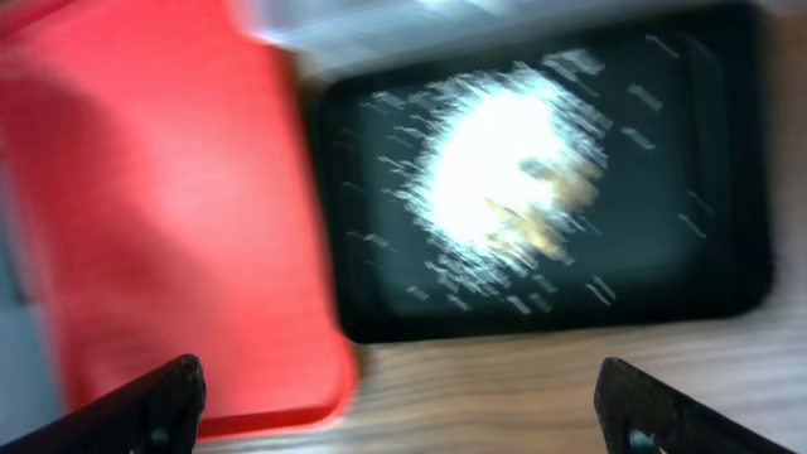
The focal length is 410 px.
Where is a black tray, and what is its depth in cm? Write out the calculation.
Position in the image: (671, 250)
Edge pixels: (327, 219), (763, 154)
Span in pixels = √((763 - 327)² + (219 - 154)²) = 441 px
Real span ≈ 27.2 cm
Distance from the camera = focal length × real span / span in pixels = 410 × 27.2 / 441 = 25.3 cm
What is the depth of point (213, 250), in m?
0.346
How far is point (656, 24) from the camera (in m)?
0.253
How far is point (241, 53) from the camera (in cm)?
32.1
